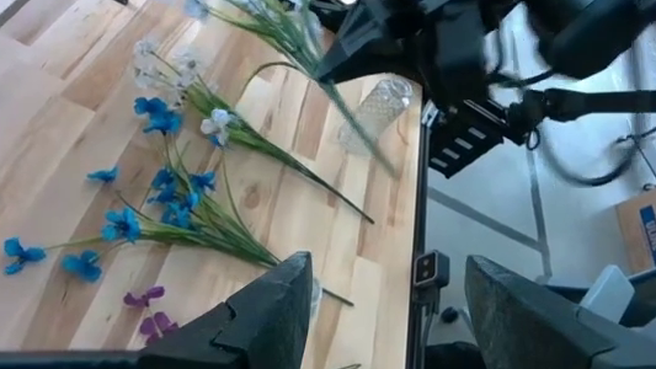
Question: Give me the side offset to the purple flower at [138, 301], measured from the fingertips. I need it in m.
Answer: left: 0.218

Question: tcp to the purple flower at [138, 301] along the approach axis, how far
I need it in m. Number only.
Answer: 0.222

Question: In the gripper frame, how far must I translate up or down so I'm aligned with the purple flower at [138, 301]? I need it in m.
Answer: down: 0.157

